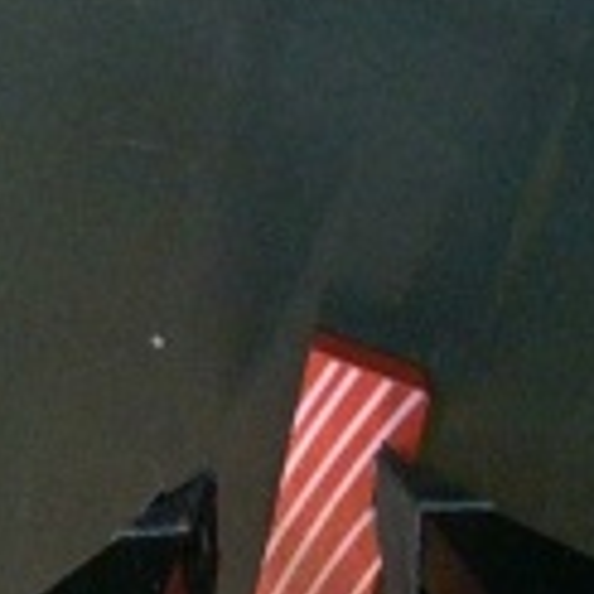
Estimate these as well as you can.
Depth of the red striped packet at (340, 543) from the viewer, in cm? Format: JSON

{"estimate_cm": 14.4}

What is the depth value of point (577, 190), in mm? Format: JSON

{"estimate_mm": 139}

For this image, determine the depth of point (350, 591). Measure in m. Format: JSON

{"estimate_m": 0.145}

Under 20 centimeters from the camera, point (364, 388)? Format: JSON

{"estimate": true}

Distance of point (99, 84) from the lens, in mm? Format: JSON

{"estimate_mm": 145}

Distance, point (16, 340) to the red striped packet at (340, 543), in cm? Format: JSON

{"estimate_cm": 7.4}

